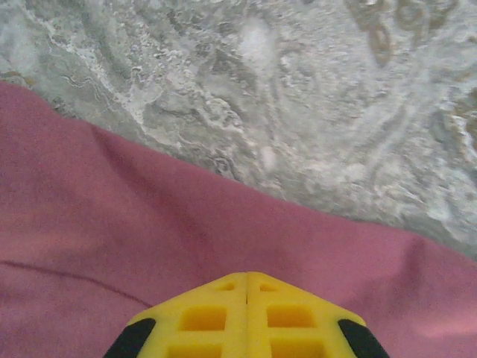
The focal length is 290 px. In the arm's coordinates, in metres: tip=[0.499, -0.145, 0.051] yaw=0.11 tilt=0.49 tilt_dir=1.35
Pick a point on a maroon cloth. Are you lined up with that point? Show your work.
Maroon cloth: pixel (115, 227)
Where the gripper would land: (239, 276)
Gap right in the image ≈ -0.044 m
Gap up in the image ≈ 0.019 m
Image right, in the arm's axes = (cos(yaw), sin(yaw)) = (cos(0.11), sin(0.11)) = (0.994, 0.110)
Image up, in the arm's axes = (-sin(yaw), cos(yaw)) = (-0.110, 0.994)
Move = gap right * image right + gap up * image up = -0.044 * (0.994, 0.110) + 0.019 * (-0.110, 0.994) = (-0.046, 0.014) m
Target = tip + move = (0.499, -0.145) + (-0.046, 0.014) = (0.453, -0.131) m
Length of the move = sqrt((-0.046)^2 + 0.014^2) = 0.048 m
Lined up (within 0.02 m)? 0.048 >= 0.02, so no
